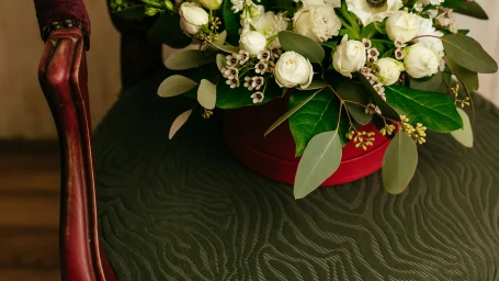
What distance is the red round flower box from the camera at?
1142 mm.
